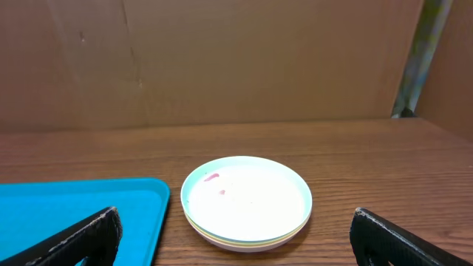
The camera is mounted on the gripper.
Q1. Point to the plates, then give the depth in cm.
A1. (x=247, y=200), 35.3 cm

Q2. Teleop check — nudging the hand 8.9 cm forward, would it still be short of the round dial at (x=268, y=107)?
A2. Not in this picture.

